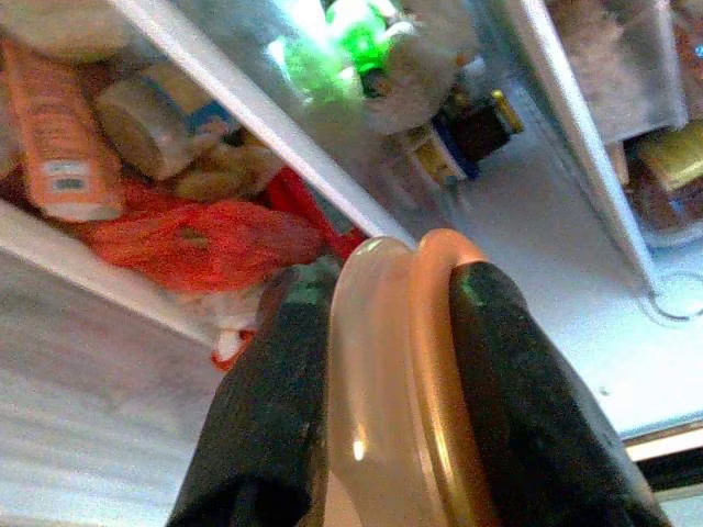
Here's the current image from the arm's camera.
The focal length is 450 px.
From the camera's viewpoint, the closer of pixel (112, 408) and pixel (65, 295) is pixel (65, 295).
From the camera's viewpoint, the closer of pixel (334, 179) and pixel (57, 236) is pixel (334, 179).
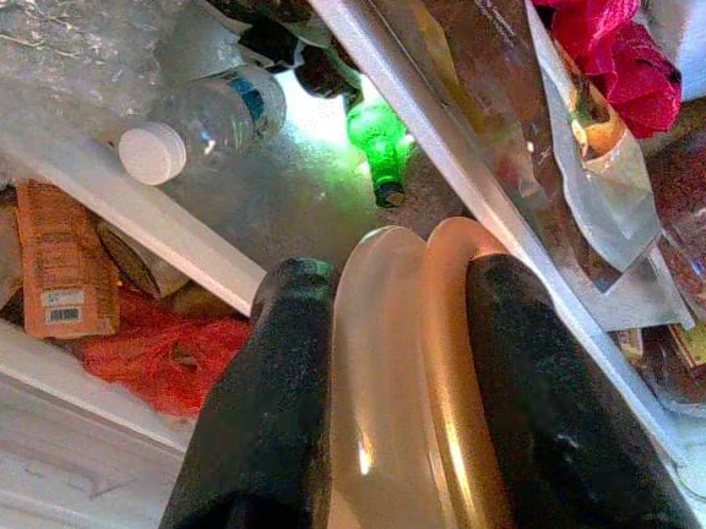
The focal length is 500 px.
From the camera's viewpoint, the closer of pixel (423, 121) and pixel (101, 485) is pixel (423, 121).
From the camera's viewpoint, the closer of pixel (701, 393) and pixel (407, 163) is pixel (701, 393).
